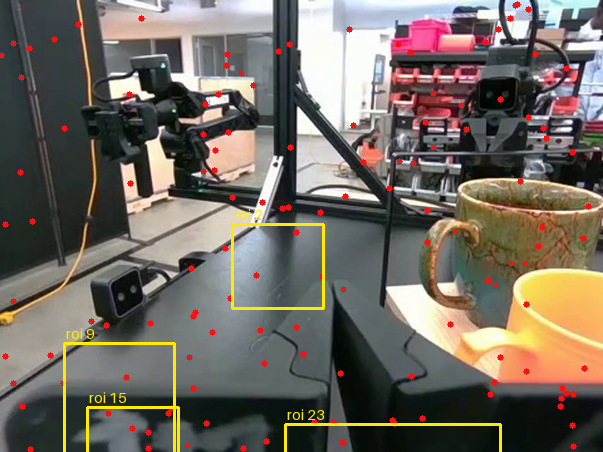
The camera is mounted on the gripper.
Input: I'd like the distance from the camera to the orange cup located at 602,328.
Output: 23 cm or so.
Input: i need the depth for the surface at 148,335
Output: 40 cm or so.
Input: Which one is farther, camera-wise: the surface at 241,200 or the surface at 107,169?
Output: The surface at 107,169 is deeper.
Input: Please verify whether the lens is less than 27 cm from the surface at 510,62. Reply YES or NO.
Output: NO.
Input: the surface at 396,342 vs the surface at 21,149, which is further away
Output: That's the surface at 21,149.
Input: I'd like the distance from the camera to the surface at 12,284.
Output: Its depth is about 227 cm.
